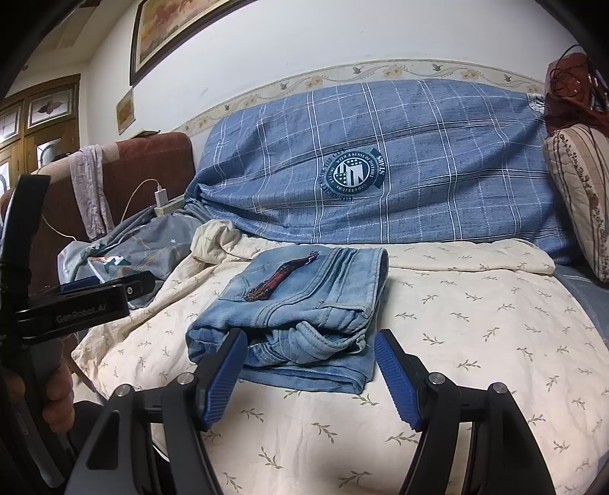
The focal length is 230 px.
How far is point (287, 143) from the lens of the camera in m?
0.570

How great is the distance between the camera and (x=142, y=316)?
0.354 m

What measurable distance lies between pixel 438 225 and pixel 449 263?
11.5 cm

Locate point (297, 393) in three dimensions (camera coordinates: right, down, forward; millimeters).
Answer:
(-12, 124, 209)

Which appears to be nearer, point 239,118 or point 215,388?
point 215,388

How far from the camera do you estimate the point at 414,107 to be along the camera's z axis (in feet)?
1.400

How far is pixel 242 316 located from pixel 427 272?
0.979 ft

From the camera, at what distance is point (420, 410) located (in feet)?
0.207

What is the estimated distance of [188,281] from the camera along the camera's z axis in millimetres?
452

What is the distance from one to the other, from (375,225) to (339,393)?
38.1 cm

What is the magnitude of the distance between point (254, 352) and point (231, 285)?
126 millimetres

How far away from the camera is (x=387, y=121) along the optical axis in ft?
1.514

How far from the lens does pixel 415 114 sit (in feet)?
1.409

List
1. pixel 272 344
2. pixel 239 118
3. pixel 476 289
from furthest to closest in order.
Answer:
pixel 239 118
pixel 476 289
pixel 272 344

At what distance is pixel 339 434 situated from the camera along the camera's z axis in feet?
0.536

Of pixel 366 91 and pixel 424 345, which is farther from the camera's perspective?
pixel 366 91

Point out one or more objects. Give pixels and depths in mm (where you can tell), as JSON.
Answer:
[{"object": "jeans", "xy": [305, 301], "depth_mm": 253}, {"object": "striped pillow", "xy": [579, 190]}]

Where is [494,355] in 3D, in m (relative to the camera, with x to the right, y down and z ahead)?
(0.197, 0.092, 0.178)
